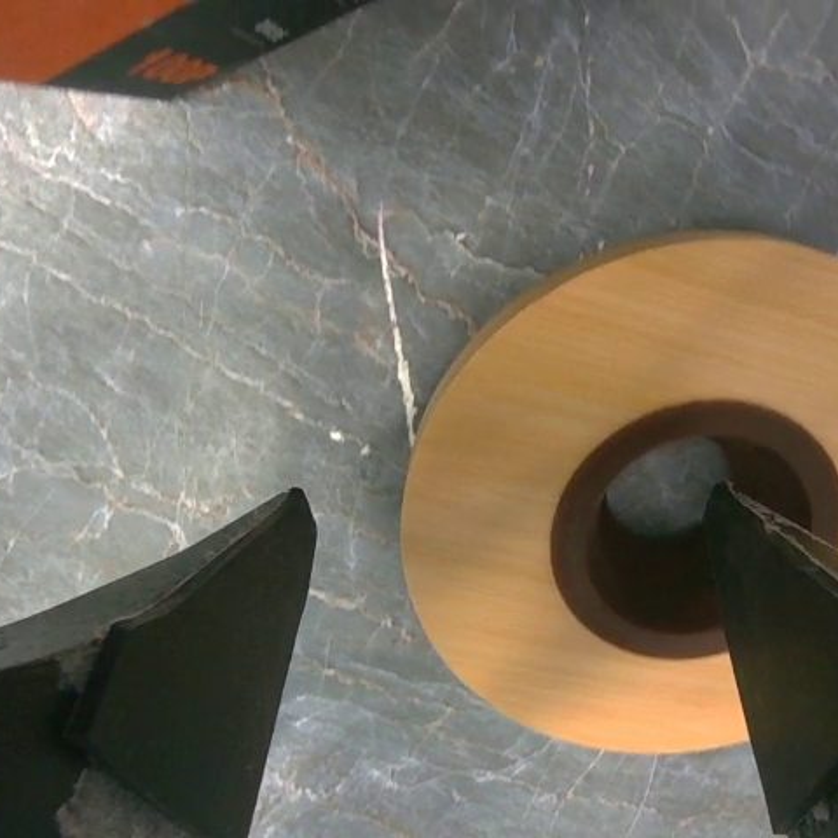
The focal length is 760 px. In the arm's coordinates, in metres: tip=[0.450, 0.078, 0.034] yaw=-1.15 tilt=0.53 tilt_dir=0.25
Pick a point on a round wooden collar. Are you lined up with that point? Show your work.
Round wooden collar: pixel (718, 336)
Going straight down, the gripper lands at: (508, 506)
Error right in the image ~ 0.037 m
Error up in the image ~ 0.035 m
Image right, in the arm's axes = (cos(yaw), sin(yaw)) = (cos(-1.15), sin(-1.15)) = (0.408, -0.913)
Image up, in the arm's axes = (-sin(yaw), cos(yaw)) = (0.913, 0.408)
Move = error right * image right + error up * image up = 0.037 * (0.408, -0.913) + 0.035 * (0.913, 0.408) = (0.047, -0.020) m
Target = tip + move = (0.450, 0.078) + (0.047, -0.020) = (0.497, 0.058) m
Length of the move = sqrt(0.047**2 + (-0.020)**2) = 0.051 m
Lined up (within 0.02 m)? 0.051 >= 0.02, so no
